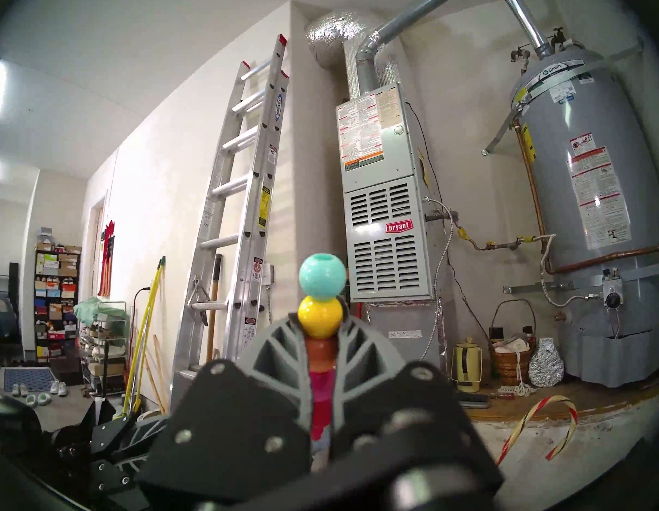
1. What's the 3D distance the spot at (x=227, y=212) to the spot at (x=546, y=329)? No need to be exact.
Straight line: 1.8 m.
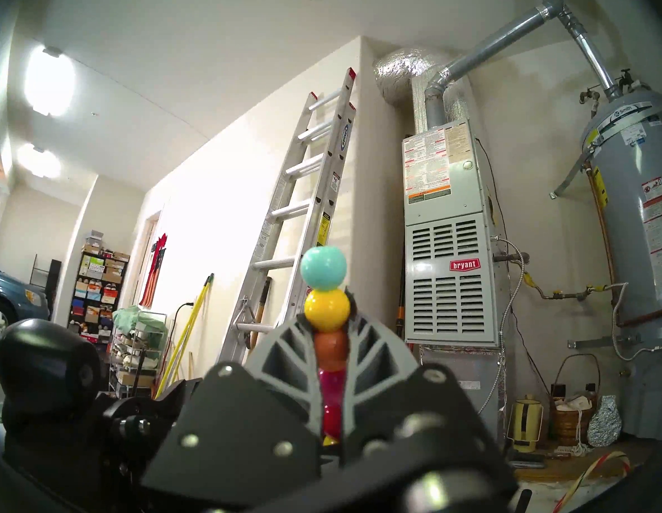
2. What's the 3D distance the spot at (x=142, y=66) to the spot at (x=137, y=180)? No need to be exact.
Straight line: 2.6 m.
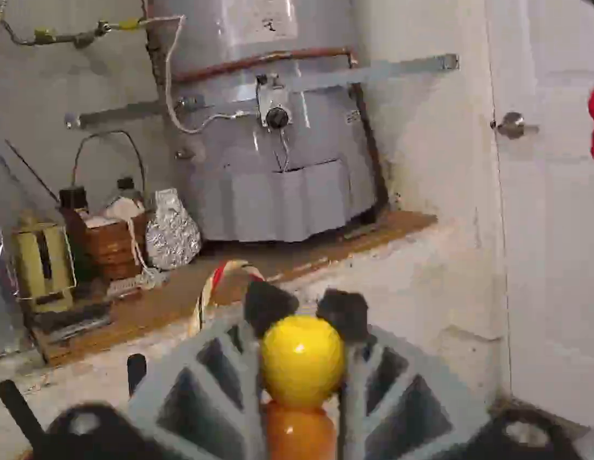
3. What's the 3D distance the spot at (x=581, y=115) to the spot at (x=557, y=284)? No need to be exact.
Straight line: 0.5 m.
